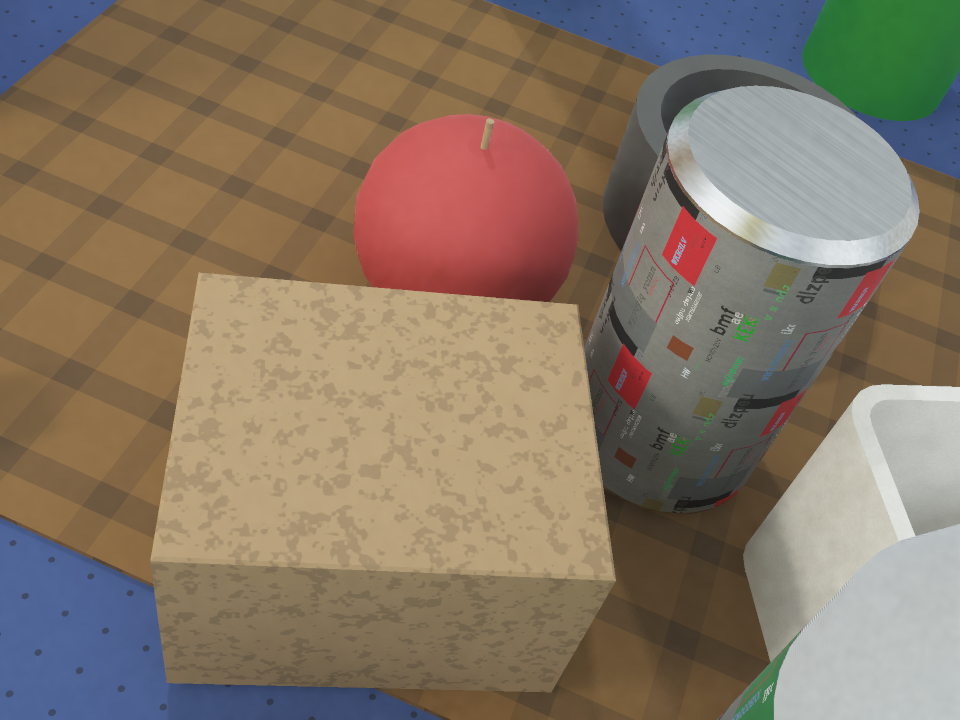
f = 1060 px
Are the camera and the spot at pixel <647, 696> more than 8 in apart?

Yes

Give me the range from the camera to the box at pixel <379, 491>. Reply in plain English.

In camera coordinates, the box at pixel <379, 491> has a depth of 9.7 in.

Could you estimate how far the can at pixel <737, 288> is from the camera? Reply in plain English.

From the viewpoint of this photo, the can at pixel <737, 288> is 10.2 in away.

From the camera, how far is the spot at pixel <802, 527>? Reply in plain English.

The image puts the spot at pixel <802, 527> at a depth of 11.7 in.

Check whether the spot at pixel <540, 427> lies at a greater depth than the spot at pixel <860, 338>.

No

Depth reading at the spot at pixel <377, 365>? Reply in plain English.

The spot at pixel <377, 365> sits 10.6 in from the camera.

